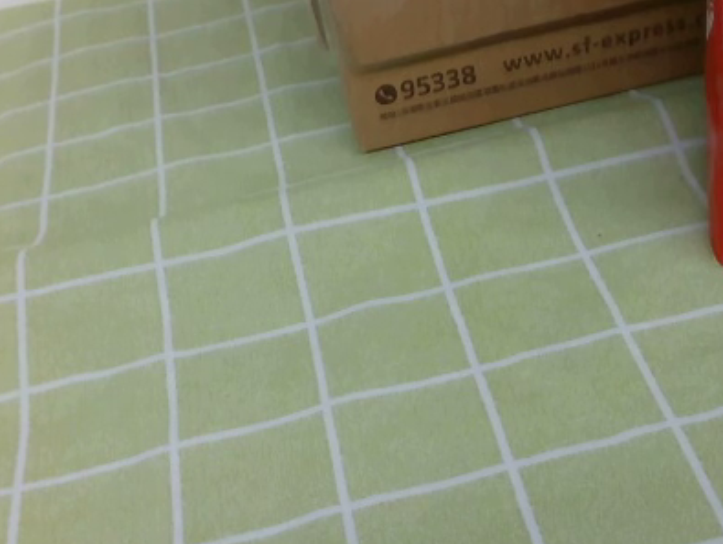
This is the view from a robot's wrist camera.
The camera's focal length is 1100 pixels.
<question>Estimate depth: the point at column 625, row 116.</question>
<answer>429 mm</answer>
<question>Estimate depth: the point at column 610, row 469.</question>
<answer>306 mm</answer>
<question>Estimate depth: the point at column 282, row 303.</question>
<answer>383 mm</answer>
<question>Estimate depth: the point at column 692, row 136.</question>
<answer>412 mm</answer>
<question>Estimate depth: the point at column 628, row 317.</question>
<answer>349 mm</answer>
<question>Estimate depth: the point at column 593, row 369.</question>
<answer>335 mm</answer>
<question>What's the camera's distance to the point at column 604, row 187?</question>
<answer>399 mm</answer>
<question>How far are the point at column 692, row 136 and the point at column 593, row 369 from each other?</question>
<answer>124 mm</answer>
